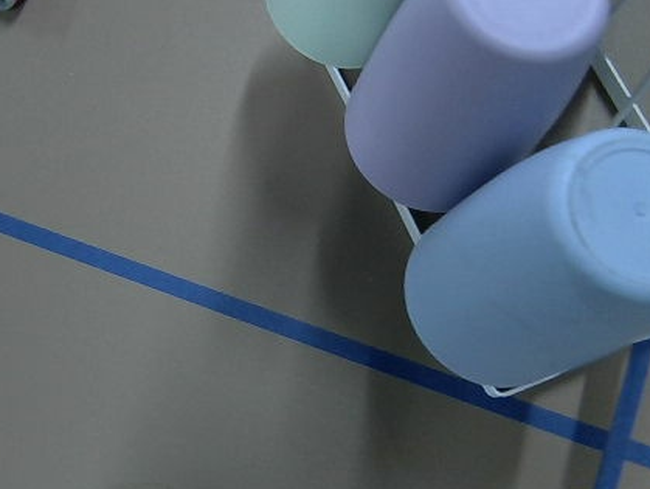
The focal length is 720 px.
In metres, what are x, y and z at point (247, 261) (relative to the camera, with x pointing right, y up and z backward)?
(-0.040, -0.009, -0.367)

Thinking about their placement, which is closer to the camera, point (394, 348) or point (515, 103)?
point (515, 103)

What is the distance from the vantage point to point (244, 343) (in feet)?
1.171

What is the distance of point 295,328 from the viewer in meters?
0.359

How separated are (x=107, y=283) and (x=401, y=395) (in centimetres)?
15.9

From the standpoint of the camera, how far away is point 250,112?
38.7 centimetres

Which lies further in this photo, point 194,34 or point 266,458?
point 194,34

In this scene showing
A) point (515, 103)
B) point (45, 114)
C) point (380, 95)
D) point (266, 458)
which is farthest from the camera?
point (45, 114)

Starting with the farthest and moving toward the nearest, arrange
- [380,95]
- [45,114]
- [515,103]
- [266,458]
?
[45,114] > [266,458] > [380,95] > [515,103]

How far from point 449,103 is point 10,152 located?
0.819 ft

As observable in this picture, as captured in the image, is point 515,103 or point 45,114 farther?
point 45,114

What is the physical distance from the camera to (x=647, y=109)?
1.277 feet

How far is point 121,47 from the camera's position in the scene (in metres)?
0.395

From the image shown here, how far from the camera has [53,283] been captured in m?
0.363

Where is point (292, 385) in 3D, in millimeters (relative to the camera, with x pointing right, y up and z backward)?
(-16, -70, -352)

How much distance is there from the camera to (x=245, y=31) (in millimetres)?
398

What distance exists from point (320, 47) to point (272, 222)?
9.6cm

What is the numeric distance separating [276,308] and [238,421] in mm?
59

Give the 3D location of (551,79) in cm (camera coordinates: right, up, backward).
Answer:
(7.1, 5.2, -23.3)

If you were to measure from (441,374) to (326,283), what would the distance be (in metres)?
0.072

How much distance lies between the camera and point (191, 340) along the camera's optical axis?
14.04 inches

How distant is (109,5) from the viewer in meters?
0.402

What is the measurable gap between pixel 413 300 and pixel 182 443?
5.48 inches
